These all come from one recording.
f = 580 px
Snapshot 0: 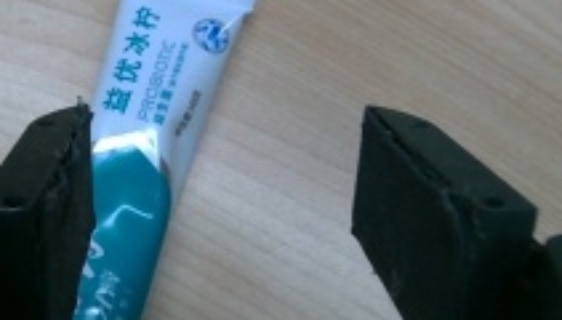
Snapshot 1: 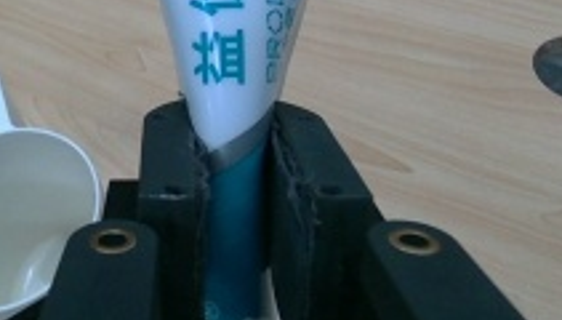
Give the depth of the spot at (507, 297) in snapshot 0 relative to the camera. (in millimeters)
The spot at (507, 297) in snapshot 0 has a depth from the camera of 77 millimetres.
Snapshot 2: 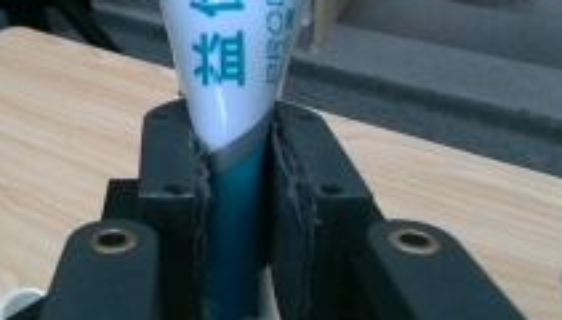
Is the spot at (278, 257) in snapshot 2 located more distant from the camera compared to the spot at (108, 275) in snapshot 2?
Yes.
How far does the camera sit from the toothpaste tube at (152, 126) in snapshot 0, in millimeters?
The distance from the camera to the toothpaste tube at (152, 126) in snapshot 0 is 170 millimetres.
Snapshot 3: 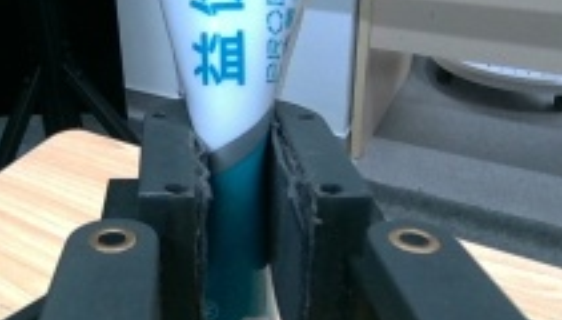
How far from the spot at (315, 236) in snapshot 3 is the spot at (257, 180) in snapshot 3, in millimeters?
From the spot at (257, 180) in snapshot 3 to the spot at (315, 236) in snapshot 3 it is 20 millimetres.
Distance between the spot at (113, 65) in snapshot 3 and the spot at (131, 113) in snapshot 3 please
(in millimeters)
Measured point to point, the spot at (113, 65) in snapshot 3 and the spot at (131, 113) in snapshot 3 are 206 millimetres apart.
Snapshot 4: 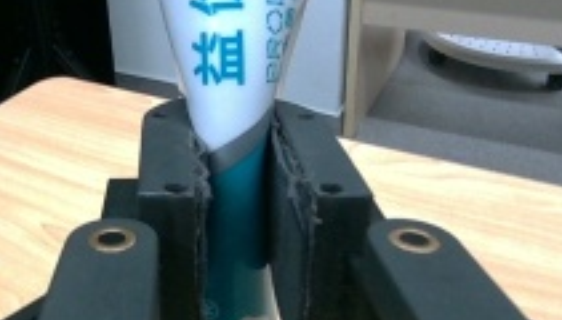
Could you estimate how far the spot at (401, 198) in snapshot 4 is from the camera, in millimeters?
Relative to the camera, the spot at (401, 198) in snapshot 4 sits at a depth of 397 millimetres.
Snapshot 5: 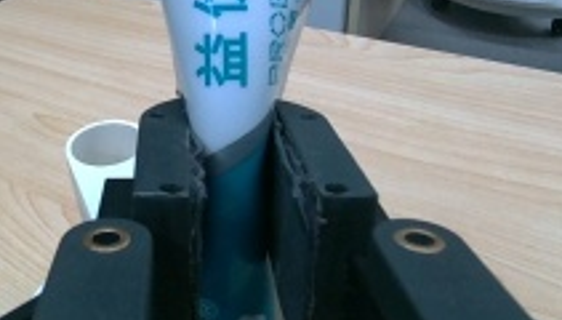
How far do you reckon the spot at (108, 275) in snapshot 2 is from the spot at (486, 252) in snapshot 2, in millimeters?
The spot at (486, 252) in snapshot 2 lies at a distance from the spot at (108, 275) in snapshot 2 of about 361 millimetres.
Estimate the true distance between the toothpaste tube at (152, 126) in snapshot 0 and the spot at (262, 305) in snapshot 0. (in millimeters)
The toothpaste tube at (152, 126) in snapshot 0 and the spot at (262, 305) in snapshot 0 are 66 millimetres apart.
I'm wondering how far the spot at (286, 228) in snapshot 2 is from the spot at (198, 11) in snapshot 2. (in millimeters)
The distance from the spot at (198, 11) in snapshot 2 to the spot at (286, 228) in snapshot 2 is 34 millimetres.
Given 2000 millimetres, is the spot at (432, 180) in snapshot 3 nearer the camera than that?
Yes.
